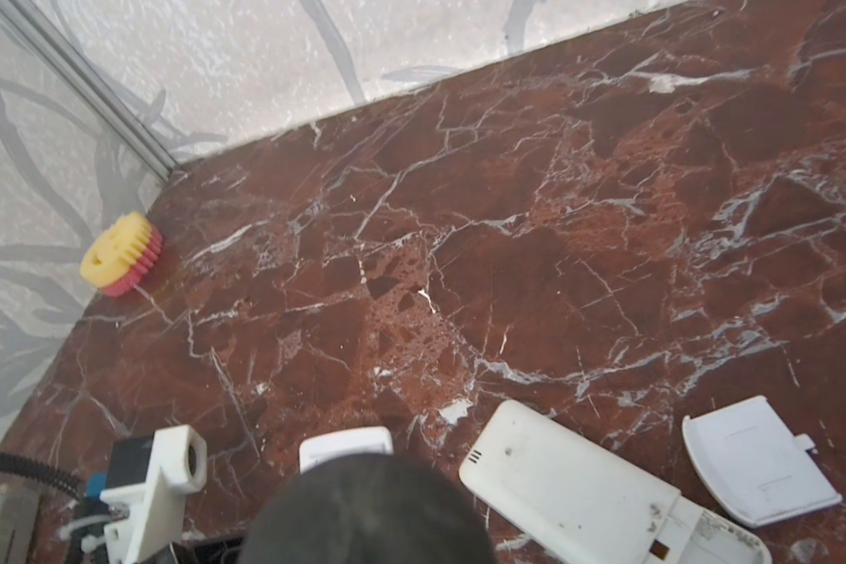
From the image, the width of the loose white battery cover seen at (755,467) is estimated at 1.9 inches.
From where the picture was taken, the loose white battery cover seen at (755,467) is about 8.3 inches away.
